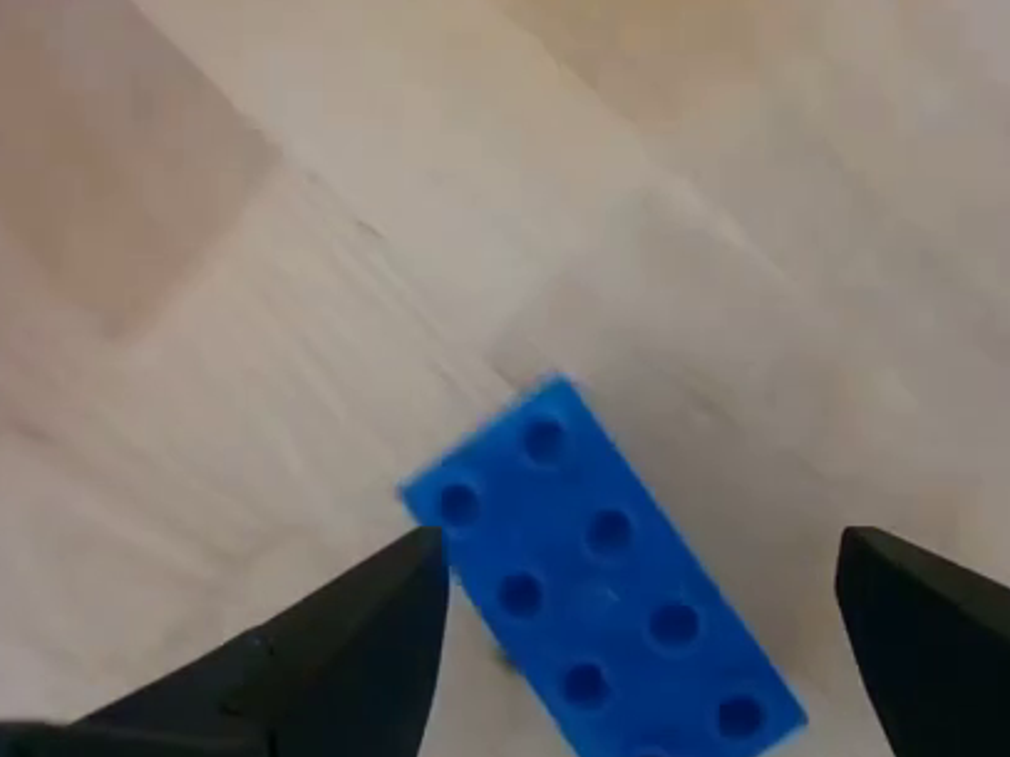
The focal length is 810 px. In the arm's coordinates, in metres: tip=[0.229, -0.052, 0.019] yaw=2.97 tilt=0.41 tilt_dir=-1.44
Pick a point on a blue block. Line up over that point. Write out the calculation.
Blue block: pixel (599, 601)
Spot straight below the gripper: (643, 550)
Gap right in the picture ≈ -0.007 m
Gap up in the picture ≈ -0.007 m
Picture right, in the arm's axes = (cos(yaw), sin(yaw)) = (cos(2.97), sin(2.97)) = (-0.985, 0.171)
Picture up, in the arm's axes = (-sin(yaw), cos(yaw)) = (-0.171, -0.985)
Move = gap right × picture right + gap up × picture up = -0.007 × (-0.985, 0.171) + (-0.007) × (-0.171, -0.985) = (0.008, 0.006) m
Goal = tip + move = (0.229, -0.052) + (0.008, 0.006) = (0.237, -0.046) m
Length of the move = √(0.008² + 0.006²) = 0.010 m
Lined up already (within 0.02 m)? 0.010 < 0.02, so yes
